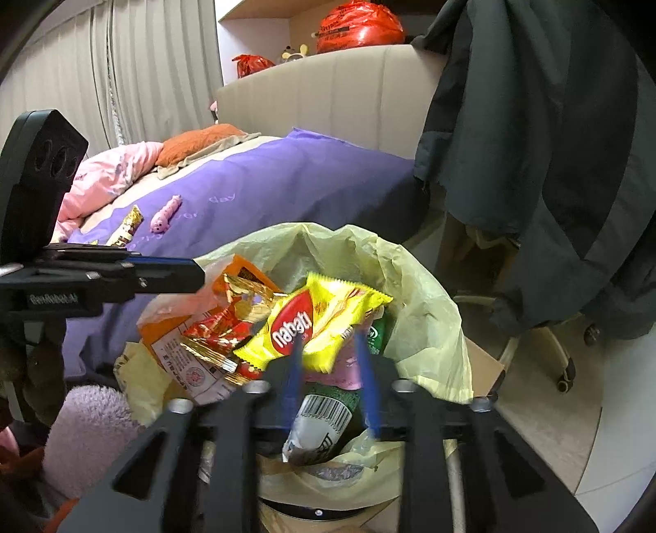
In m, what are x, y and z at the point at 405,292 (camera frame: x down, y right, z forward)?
(0.012, 0.054, 0.174)

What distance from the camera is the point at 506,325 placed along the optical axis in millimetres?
352

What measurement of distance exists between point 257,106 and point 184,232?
3.050 ft

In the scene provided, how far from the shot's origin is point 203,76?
1.517m

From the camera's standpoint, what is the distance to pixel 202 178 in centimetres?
59.8

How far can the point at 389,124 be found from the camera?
0.581 m

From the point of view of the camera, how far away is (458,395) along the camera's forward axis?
0.118m

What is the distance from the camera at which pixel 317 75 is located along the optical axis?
25.63 inches

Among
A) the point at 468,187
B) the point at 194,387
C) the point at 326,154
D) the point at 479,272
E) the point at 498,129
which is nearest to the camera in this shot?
the point at 194,387

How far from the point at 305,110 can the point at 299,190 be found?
1.861 ft

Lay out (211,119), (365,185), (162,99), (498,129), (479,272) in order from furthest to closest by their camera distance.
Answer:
1. (211,119)
2. (162,99)
3. (479,272)
4. (365,185)
5. (498,129)

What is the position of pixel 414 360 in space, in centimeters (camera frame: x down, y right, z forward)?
(4.5, 4.6, 12.5)

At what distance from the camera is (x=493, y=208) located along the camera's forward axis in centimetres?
33.5

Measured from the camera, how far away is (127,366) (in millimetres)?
120

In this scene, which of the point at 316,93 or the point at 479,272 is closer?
the point at 316,93

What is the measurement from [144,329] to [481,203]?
449 millimetres

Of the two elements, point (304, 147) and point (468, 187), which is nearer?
point (468, 187)

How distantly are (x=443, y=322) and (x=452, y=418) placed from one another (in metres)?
0.081

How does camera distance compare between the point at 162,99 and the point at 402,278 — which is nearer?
the point at 402,278

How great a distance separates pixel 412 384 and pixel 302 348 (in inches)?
2.06

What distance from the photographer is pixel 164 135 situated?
1614 mm

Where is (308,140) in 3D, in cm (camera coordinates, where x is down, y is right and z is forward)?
(-45.4, -6.7, 76.3)

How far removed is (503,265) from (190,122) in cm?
247.8
